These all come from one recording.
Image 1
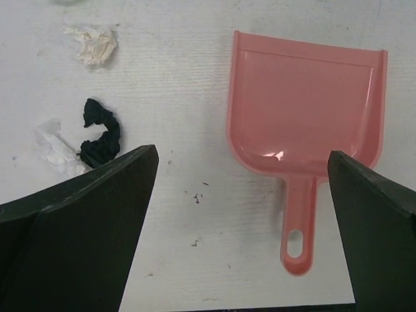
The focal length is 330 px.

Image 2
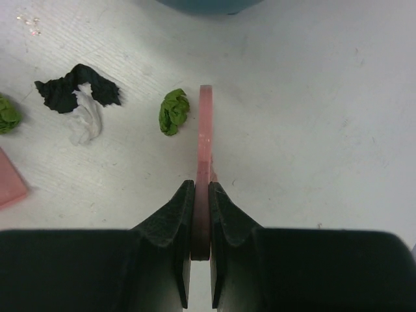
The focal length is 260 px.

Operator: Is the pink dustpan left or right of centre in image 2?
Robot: Left
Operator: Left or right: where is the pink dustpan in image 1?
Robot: Right
